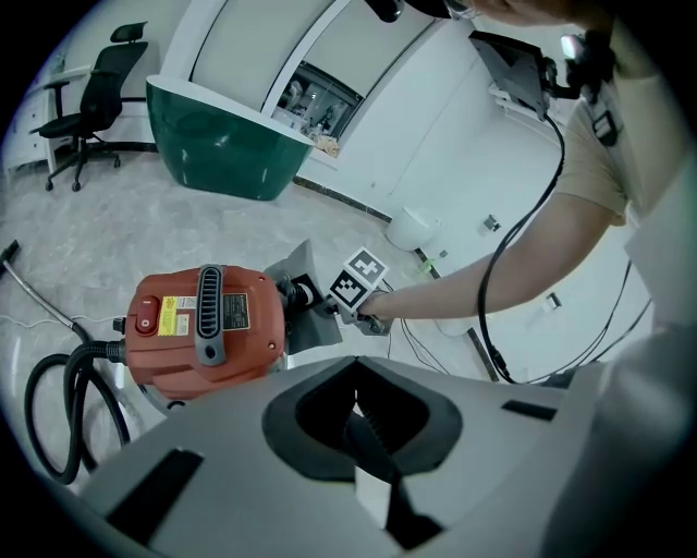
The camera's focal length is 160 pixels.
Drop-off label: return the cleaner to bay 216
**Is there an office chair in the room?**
Yes, a black one.

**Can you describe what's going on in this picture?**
A wide, fisheye view shows a room with a pale grey floor, where a person's arm reaches in from the right holding a device with black-and-white square markers. Next to it sits a red machine with a black hose, and a dark green bathtub and a black office chair stand near the far wall.

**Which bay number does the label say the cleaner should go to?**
Bay 216

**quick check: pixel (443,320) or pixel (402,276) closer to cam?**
pixel (443,320)

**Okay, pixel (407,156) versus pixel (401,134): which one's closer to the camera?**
pixel (401,134)

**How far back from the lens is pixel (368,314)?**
approximately 0.30 meters

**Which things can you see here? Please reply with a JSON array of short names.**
["red vacuum cleaner", "black hose", "green bathtub", "black office chair", "person's arm", "black-and-white markers", "window", "black cable"]

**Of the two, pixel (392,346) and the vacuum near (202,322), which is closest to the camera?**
the vacuum near (202,322)

